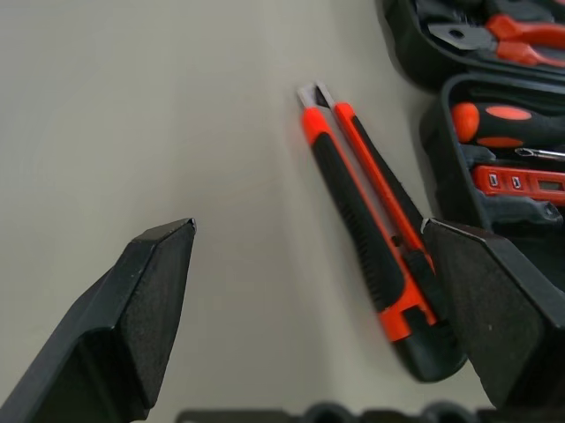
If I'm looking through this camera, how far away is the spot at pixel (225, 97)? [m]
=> 0.182 metres.
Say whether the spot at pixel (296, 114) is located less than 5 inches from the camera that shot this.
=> No.
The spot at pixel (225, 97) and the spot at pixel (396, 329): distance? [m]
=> 0.139 metres.
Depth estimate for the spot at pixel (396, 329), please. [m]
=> 0.143 metres.
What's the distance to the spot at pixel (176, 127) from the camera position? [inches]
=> 6.6 inches.
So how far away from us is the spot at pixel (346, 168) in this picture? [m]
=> 0.170 metres.
